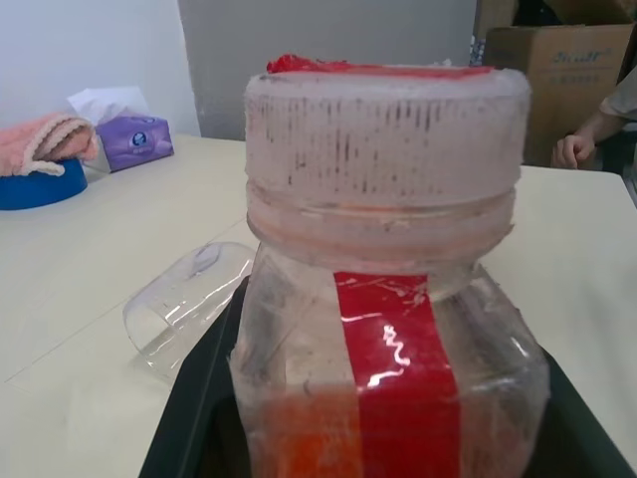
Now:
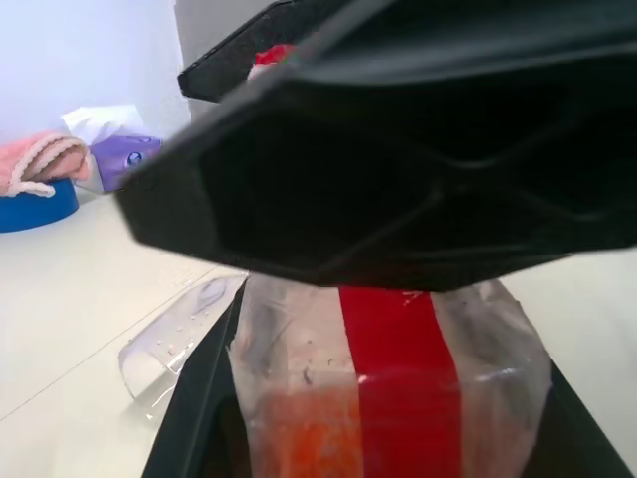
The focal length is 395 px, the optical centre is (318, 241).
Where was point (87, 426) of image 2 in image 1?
[98, 373]
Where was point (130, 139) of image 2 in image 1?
[135, 120]
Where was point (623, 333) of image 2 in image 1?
[584, 295]
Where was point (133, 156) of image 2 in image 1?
[138, 136]
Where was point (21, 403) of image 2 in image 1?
[41, 354]
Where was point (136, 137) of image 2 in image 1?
[140, 118]
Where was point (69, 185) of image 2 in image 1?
[77, 164]
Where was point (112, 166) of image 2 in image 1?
[118, 146]
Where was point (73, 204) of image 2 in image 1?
[81, 182]
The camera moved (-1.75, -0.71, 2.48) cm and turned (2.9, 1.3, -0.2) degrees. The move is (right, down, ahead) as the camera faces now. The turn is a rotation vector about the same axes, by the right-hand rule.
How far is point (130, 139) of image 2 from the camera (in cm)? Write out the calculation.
Match in image 1: (135, 120)
Lens distortion: small
Without the rotation = (135, 120) rotated by (-2.9, -1.3, 0.2) degrees = (127, 140)
Shift in x = 127 - 130 = -3 px, too small to triangulate
Depth ≈ 61.0 cm
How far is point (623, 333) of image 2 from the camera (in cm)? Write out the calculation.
Match in image 1: (584, 295)
Lens distortion: small
Without the rotation = (584, 295) rotated by (-2.9, -1.3, 0.2) degrees = (573, 315)
Shift in x = 573 - 623 = -50 px
Pixels from centre = 573 - 318 = 255 px
Depth = (focal length × move right - pixels from centre × move ahead) / shift = (395 × (-1.75) - 255 × 2.48) / (-50) = (-691.25 - 632.4) / (-50) = -1323.65 / (-50) = 26.5 cm
